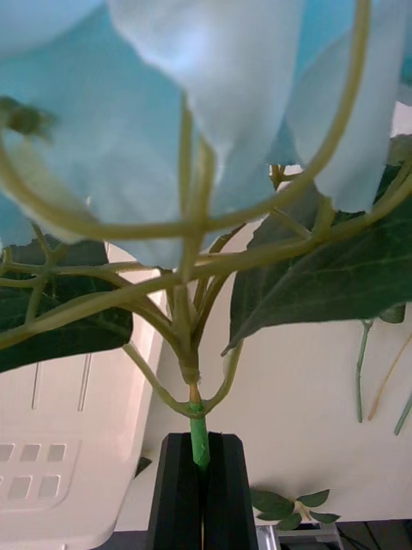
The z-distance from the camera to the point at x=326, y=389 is 465mm.
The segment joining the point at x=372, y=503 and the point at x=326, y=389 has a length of 257mm.
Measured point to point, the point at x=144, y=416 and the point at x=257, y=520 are 290mm apart.
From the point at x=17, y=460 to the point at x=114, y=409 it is 103mm.
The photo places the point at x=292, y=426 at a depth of 467mm.
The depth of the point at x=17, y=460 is 332mm.
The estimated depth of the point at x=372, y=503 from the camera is 549mm.
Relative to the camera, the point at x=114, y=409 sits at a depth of 381mm.
